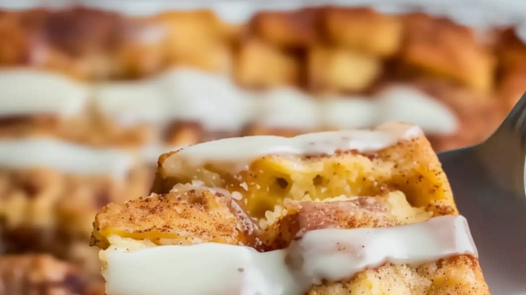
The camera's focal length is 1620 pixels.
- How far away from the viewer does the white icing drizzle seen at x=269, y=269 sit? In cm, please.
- about 32.1 centimeters
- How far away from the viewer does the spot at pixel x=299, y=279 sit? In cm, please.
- about 31.9 centimeters
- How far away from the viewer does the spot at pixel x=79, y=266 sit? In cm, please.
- about 42.6 centimeters
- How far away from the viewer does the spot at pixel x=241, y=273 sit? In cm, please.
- about 31.7 centimeters
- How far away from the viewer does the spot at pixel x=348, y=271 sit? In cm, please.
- about 31.7 centimeters
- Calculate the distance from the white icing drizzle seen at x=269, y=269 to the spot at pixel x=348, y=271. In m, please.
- about 0.016 meters
